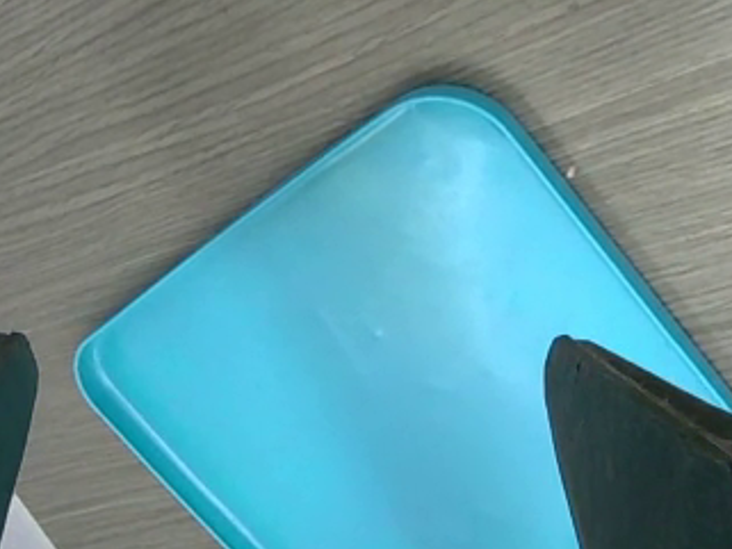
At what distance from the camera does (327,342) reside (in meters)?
0.287

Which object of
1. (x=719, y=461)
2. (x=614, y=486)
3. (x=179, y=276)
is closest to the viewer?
(x=719, y=461)

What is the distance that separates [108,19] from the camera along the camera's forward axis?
25.1 centimetres

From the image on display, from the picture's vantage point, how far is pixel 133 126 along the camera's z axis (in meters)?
0.267

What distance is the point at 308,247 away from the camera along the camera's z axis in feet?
0.886

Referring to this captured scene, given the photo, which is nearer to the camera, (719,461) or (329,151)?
(719,461)

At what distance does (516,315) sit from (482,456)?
0.185ft

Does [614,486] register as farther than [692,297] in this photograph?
No

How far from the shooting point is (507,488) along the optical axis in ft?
0.976

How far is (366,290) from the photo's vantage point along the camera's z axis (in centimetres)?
27.3

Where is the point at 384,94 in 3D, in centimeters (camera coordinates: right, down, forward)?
(0.5, -4.9, 24.1)

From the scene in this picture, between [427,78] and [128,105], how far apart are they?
0.092 metres

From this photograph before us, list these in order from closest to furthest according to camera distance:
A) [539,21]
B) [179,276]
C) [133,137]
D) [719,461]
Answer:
[719,461] < [539,21] < [133,137] < [179,276]

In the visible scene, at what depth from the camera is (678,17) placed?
211mm

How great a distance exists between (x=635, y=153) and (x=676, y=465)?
143mm

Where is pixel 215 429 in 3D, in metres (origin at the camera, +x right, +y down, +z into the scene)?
(-0.054, 0.056, 0.322)

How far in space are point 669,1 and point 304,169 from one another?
103mm

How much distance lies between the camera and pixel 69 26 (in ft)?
0.837

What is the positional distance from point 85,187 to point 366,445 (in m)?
0.126

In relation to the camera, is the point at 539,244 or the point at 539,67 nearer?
the point at 539,67

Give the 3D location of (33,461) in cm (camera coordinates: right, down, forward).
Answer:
(-13.8, 7.7, 36.4)

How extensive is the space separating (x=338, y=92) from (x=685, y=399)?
0.153 metres

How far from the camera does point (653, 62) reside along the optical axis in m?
0.218
